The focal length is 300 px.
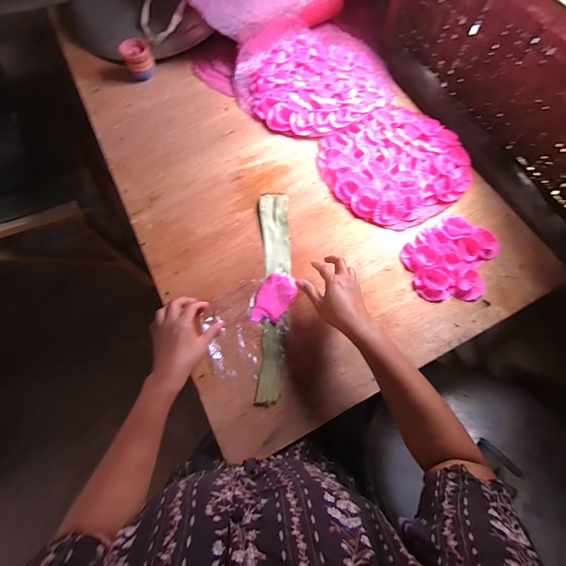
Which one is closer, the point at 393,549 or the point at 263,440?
the point at 393,549

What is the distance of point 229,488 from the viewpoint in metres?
0.320

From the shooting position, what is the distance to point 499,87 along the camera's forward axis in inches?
27.84

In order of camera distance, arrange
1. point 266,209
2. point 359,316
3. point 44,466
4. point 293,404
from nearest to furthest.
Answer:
point 359,316
point 293,404
point 266,209
point 44,466

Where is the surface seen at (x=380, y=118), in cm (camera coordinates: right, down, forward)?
(22.9, -38.3, 69.4)

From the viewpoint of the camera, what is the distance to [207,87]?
74.0 centimetres

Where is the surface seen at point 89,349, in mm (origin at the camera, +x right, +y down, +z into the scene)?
(-907, 314, 1396)

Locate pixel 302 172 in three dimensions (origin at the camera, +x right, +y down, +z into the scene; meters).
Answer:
(0.044, -0.247, 0.665)

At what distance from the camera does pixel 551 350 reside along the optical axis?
2.503 ft

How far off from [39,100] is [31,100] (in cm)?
2.6

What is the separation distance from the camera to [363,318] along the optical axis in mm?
449

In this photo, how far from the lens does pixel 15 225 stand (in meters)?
0.893

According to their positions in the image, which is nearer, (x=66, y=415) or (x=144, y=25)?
(x=144, y=25)

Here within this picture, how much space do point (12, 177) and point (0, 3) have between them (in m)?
0.601

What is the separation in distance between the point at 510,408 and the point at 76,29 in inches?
54.57

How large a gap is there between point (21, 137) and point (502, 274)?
4.456 ft

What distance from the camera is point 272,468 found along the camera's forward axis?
1.299 feet

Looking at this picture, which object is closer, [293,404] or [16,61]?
[293,404]

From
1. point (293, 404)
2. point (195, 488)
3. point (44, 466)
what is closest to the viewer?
point (195, 488)

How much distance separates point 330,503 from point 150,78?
949 mm

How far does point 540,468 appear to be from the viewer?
0.604 metres

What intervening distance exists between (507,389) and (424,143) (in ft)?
1.924

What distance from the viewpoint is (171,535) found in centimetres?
25.7
